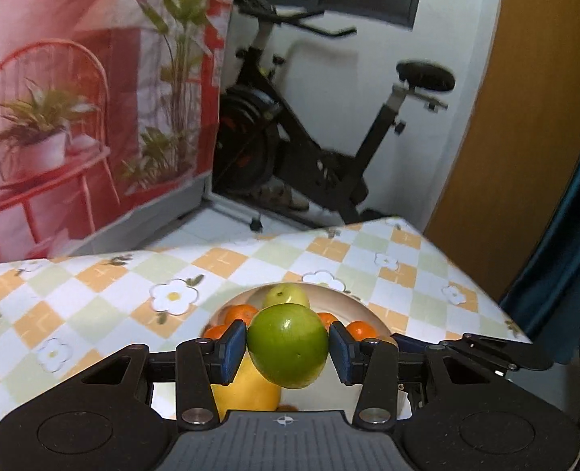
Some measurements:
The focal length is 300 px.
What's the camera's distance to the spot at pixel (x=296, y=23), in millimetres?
Close to 1087 millimetres.
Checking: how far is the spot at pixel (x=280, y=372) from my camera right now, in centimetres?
Its depth is about 13.0 centimetres.
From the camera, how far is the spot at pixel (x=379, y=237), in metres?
I'd say 0.498 metres.
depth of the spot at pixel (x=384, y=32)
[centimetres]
The camera is 103.5 centimetres from the spot at pixel (x=384, y=32).
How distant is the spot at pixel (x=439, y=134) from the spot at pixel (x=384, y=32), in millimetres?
Roughly 507 millimetres.
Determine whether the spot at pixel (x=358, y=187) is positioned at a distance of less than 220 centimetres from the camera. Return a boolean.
true
